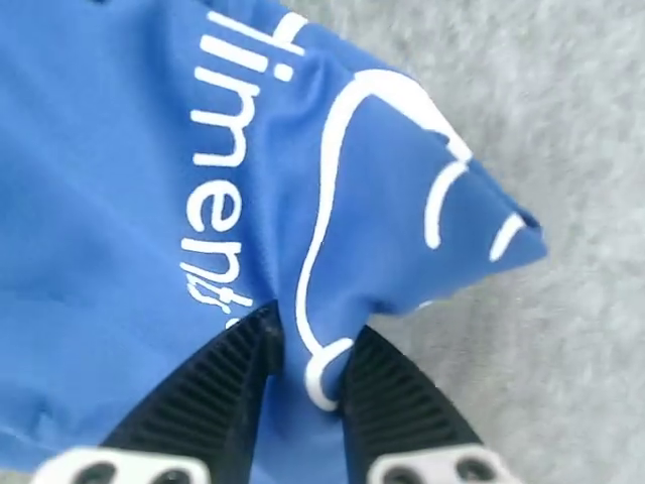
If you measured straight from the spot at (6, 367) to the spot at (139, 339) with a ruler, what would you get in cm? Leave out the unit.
4.3
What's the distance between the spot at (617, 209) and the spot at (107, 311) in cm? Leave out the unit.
19.2
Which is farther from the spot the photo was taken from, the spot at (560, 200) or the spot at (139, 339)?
spot at (560, 200)
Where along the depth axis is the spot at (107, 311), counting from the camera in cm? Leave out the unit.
14.3
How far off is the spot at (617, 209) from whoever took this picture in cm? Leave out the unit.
18.2
